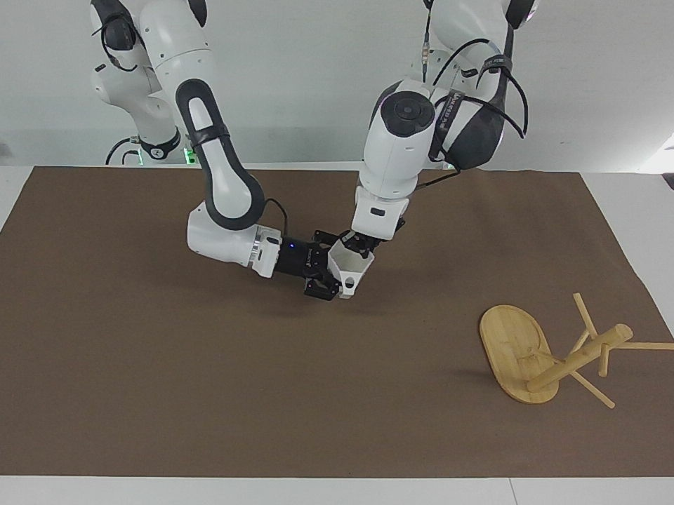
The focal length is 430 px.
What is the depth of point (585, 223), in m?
1.147
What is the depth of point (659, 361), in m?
0.931
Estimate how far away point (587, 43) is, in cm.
161.4
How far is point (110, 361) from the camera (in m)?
0.903
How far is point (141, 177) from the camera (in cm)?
121.9
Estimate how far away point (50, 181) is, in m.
1.203
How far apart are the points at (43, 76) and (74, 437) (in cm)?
141.9
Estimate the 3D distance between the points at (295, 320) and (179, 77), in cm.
54.5
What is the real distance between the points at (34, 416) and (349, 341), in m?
0.646
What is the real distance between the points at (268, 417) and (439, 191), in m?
0.763
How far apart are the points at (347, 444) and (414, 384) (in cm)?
18.7
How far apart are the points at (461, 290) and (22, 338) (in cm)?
98.7
